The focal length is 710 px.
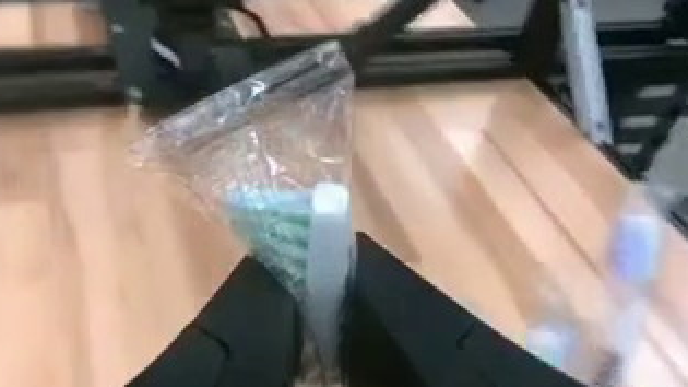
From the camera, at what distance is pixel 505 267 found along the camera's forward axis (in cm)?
54.6

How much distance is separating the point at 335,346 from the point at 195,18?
0.529 meters

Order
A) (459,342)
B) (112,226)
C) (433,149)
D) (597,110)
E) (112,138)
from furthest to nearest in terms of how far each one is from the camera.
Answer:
1. (597,110)
2. (433,149)
3. (112,138)
4. (112,226)
5. (459,342)

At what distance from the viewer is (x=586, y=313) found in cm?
52.9

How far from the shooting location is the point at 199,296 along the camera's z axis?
46.7cm

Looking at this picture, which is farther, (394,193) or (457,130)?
(457,130)

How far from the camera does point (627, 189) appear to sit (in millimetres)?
650

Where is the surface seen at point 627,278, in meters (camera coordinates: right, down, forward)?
(0.207, 0.062, 0.560)

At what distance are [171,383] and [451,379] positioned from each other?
2.5cm

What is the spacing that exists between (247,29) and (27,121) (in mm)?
252

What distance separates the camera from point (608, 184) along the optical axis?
0.650 meters

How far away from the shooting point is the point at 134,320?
443mm

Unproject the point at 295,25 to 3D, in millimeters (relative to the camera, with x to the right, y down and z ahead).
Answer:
(-53, -182, 753)

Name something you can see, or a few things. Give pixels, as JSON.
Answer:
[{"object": "clear wrapper", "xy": [287, 189]}, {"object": "crinkled wrapper", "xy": [258, 132]}]

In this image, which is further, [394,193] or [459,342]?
[394,193]

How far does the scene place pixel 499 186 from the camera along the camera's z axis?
2.021ft

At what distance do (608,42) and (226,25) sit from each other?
0.436m

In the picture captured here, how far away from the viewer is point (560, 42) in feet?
2.398
